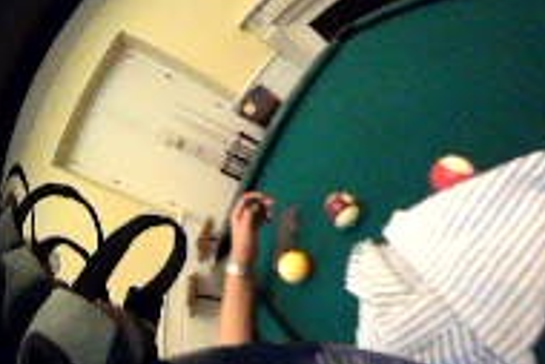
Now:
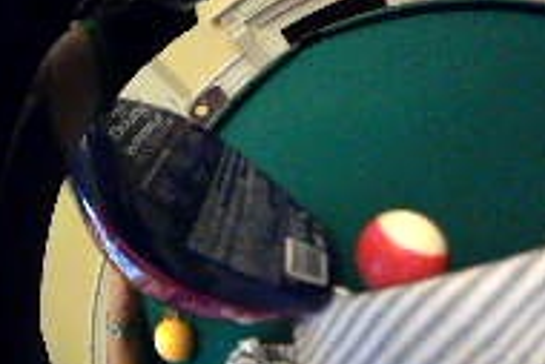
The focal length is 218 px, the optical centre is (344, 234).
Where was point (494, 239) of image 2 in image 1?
hidden
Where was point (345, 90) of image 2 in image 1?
[390, 78]
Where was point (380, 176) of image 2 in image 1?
[427, 138]
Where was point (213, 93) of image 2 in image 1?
[257, 92]
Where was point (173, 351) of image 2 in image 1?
[296, 272]
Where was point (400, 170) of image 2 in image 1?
[440, 132]
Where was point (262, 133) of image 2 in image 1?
[329, 120]
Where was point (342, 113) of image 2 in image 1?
[393, 97]
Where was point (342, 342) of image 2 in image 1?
[420, 220]
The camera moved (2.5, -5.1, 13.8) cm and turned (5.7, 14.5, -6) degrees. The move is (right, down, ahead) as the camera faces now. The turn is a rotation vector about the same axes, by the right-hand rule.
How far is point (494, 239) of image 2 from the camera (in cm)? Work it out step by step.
In image 1: hidden, so can't triangulate
Estimated depth ≈ 14.2 cm
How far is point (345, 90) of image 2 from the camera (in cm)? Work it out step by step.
In image 1: (390, 78)
Lens distortion: too large to triangulate
Estimated depth ≈ 35.8 cm
